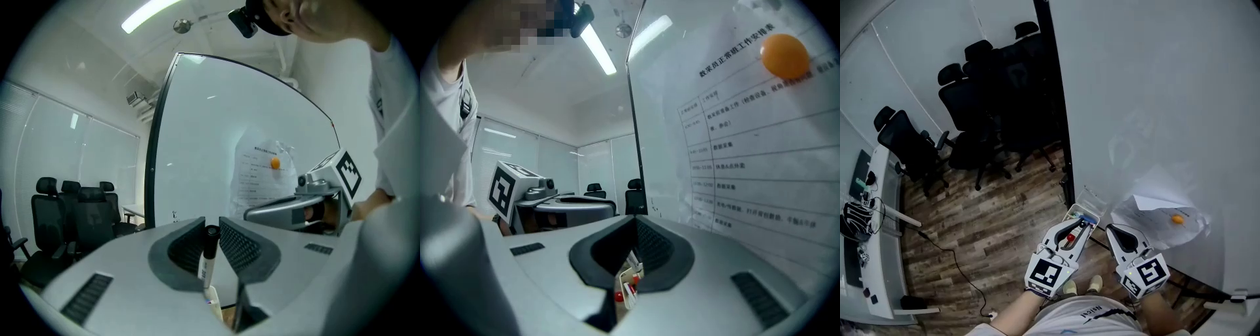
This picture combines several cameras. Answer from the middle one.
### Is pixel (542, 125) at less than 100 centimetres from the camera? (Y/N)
N

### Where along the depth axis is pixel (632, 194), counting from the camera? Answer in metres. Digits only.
1.780

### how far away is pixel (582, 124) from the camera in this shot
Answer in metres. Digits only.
2.744

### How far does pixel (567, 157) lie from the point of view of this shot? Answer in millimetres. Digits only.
2478

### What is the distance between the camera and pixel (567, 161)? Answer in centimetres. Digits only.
244.6

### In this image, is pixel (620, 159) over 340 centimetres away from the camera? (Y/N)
N

